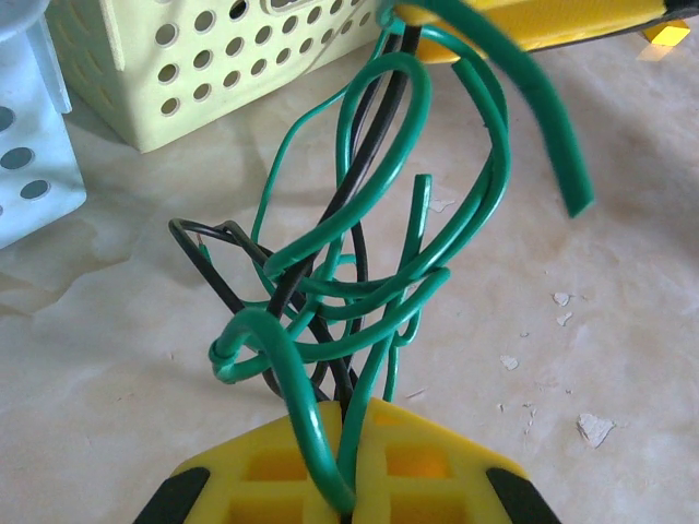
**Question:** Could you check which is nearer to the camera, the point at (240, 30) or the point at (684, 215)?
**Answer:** the point at (240, 30)

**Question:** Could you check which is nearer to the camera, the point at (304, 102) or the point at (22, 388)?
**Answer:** the point at (22, 388)

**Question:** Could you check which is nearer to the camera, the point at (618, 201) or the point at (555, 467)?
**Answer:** the point at (555, 467)

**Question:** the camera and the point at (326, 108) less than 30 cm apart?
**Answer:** yes

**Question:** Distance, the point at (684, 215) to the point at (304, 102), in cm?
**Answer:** 23.3 cm

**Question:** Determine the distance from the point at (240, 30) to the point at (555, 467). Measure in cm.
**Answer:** 20.1 cm

